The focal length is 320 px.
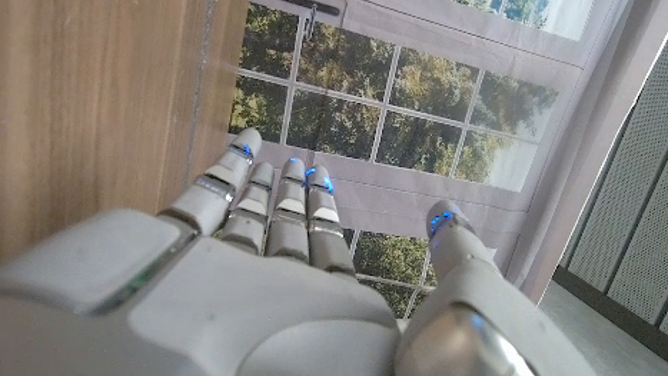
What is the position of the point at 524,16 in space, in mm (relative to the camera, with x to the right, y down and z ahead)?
(406, -338, 659)

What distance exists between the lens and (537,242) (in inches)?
32.25

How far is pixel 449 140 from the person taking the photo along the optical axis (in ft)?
2.383

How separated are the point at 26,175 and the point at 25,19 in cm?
6.1

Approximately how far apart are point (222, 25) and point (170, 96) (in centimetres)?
18.3

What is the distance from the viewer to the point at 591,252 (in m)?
1.388

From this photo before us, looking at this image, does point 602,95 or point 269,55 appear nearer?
point 269,55

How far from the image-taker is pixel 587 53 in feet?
2.283

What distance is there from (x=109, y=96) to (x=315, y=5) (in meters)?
0.502

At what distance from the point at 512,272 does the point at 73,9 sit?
96.9 cm

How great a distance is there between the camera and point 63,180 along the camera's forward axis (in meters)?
0.174

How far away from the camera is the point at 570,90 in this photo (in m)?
0.719

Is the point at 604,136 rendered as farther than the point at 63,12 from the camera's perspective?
Yes

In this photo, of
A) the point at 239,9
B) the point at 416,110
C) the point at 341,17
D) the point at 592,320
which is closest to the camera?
the point at 239,9

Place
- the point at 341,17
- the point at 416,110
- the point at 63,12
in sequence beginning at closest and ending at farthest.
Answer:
the point at 63,12 < the point at 341,17 < the point at 416,110

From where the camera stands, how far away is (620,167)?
131.7 centimetres

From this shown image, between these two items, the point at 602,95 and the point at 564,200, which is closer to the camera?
the point at 602,95

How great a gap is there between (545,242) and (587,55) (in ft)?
1.411

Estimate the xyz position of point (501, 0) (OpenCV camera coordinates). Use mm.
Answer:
(350, -361, 646)

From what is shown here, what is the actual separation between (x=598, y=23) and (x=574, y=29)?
5.8 cm

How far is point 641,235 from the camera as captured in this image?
1.214 m

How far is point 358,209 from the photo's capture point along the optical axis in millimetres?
743

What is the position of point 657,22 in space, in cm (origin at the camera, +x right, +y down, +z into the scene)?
(70.4, -33.4, 66.2)
